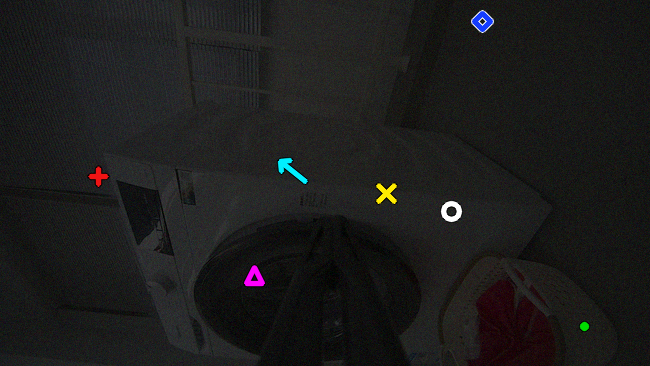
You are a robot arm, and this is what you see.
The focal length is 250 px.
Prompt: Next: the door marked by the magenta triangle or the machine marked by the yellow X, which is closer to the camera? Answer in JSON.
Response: {"answer": "machine"}

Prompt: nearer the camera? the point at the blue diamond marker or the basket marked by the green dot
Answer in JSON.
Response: {"answer": "basket marked by the green dot"}

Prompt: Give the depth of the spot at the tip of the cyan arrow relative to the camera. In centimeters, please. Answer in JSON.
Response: {"answer_cm": 45.5}

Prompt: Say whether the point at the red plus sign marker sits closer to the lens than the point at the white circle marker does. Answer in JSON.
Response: {"answer": false}

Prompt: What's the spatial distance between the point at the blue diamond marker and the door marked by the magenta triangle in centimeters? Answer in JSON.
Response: {"answer_cm": 96.1}

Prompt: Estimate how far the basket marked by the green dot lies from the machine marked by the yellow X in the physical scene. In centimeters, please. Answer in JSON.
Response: {"answer_cm": 32.3}

